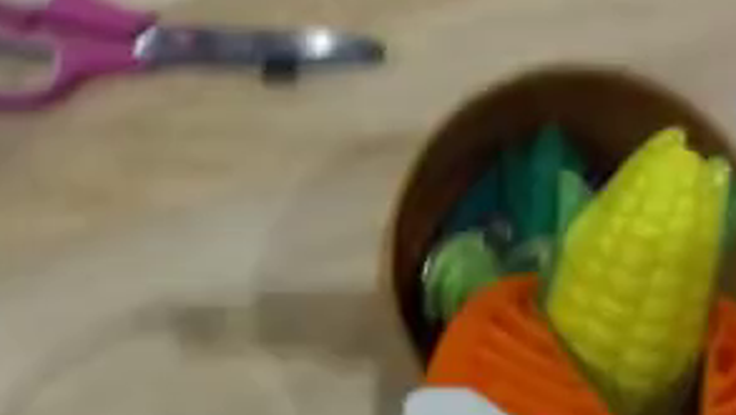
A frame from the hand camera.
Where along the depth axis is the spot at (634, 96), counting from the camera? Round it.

It's about 38 centimetres away.

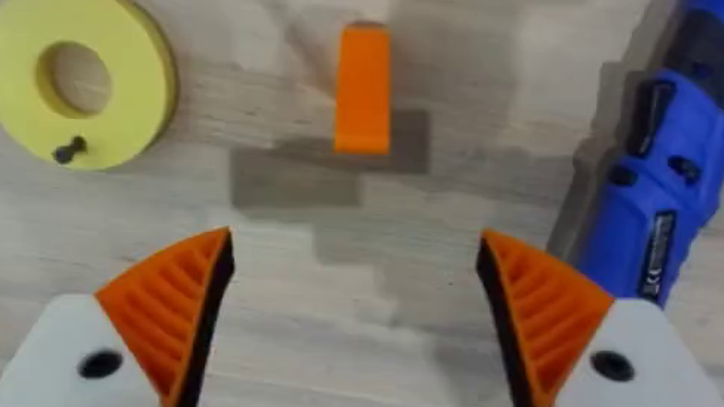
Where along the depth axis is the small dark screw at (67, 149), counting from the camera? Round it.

It's about 25 centimetres away.

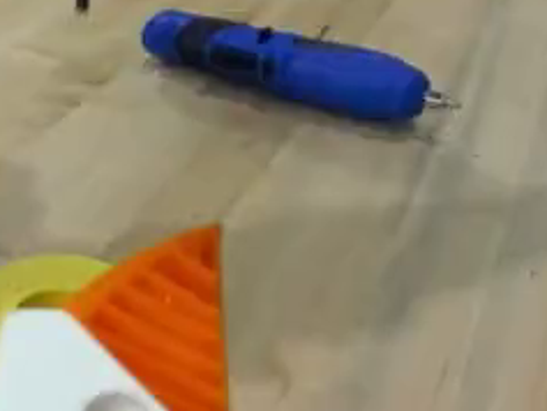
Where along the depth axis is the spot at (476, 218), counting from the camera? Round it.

It's about 50 centimetres away.

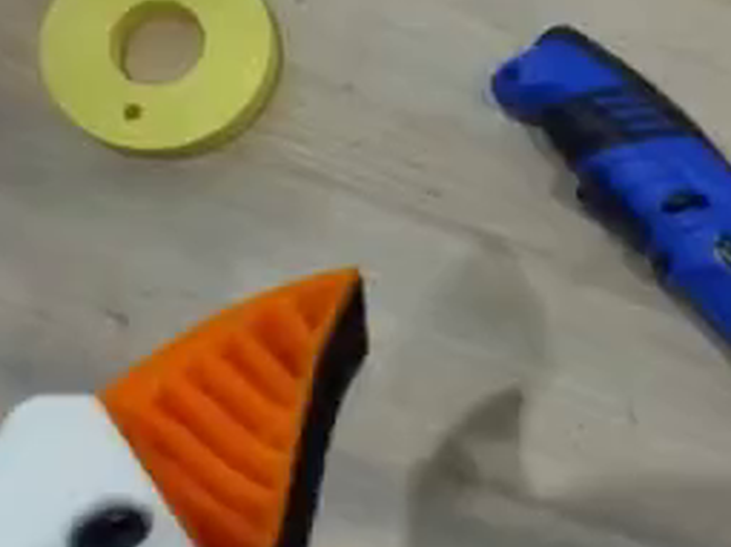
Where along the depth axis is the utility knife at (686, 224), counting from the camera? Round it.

It's about 37 centimetres away.

